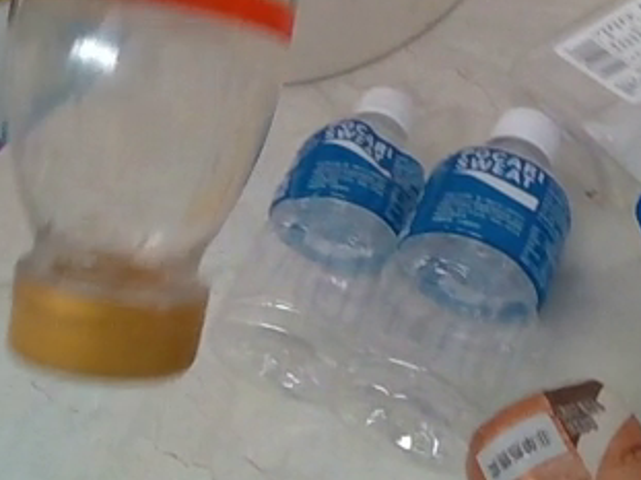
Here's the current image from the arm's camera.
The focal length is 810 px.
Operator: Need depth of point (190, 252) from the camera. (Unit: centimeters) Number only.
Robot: 17
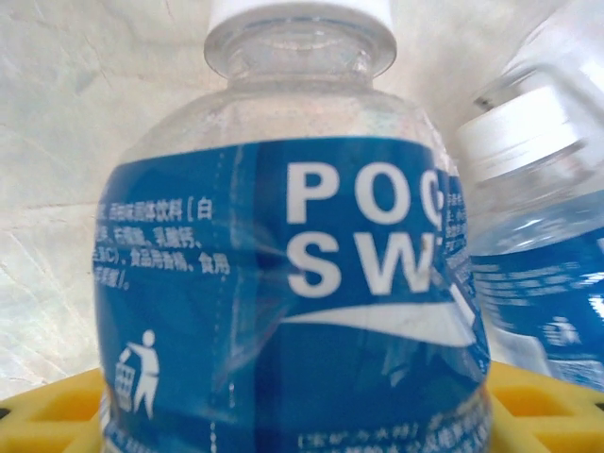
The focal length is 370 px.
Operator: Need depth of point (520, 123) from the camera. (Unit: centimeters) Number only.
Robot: 11
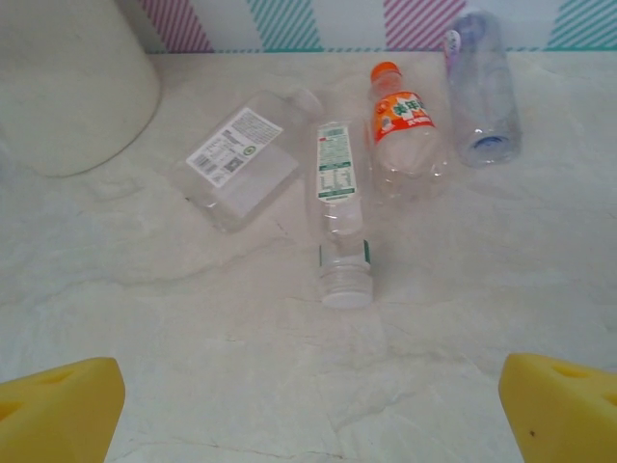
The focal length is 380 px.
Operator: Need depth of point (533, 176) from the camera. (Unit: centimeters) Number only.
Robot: 33
